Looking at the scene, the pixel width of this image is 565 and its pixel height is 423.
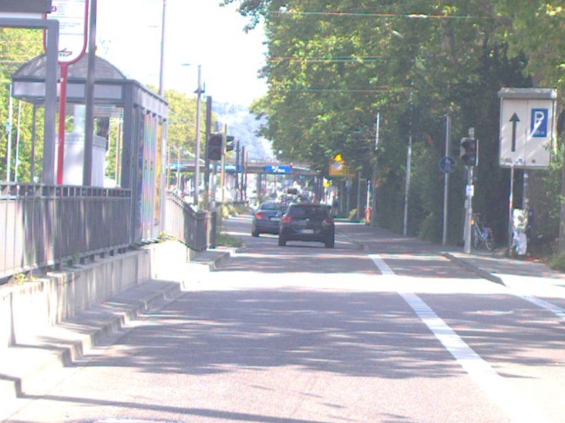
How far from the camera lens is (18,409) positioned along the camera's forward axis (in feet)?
54.4

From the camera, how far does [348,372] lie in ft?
65.9

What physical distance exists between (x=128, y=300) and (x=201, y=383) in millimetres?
11180

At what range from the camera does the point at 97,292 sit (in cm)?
2769

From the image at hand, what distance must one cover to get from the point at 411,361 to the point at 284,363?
1250mm

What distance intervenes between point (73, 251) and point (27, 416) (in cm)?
1088

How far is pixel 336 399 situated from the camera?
17.4 metres

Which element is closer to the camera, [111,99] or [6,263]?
[6,263]

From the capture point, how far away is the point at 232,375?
19665 mm

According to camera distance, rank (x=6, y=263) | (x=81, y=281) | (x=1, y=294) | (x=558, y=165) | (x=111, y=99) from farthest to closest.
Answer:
(x=558, y=165)
(x=111, y=99)
(x=81, y=281)
(x=6, y=263)
(x=1, y=294)

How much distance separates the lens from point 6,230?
21.1 meters

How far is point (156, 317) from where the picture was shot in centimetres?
2832

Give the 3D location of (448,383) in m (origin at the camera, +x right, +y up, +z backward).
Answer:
(1.28, -1.32, -19.03)

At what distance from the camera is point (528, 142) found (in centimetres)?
6322

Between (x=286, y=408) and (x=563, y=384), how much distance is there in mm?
3256

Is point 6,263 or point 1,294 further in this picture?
point 6,263

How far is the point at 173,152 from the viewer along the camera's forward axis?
136ft

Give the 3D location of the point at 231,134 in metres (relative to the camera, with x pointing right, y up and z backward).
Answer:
(-1.43, 2.16, -69.33)

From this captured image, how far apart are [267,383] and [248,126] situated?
51.0 meters

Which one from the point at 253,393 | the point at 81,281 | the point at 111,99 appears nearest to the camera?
the point at 253,393

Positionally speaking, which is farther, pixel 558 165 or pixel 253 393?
pixel 558 165

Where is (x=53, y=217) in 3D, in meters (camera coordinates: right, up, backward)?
(-2.28, -0.06, -24.59)

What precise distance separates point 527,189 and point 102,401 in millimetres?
59715
